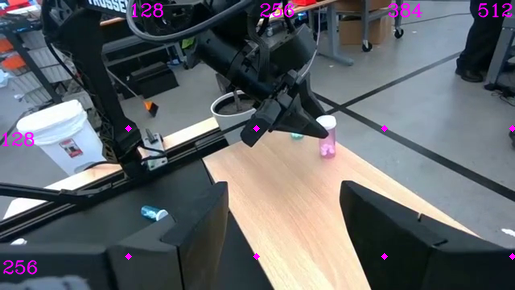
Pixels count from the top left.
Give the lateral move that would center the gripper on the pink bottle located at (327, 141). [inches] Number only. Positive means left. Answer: -3.4
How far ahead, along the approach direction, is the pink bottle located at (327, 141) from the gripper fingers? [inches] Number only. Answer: 10.0
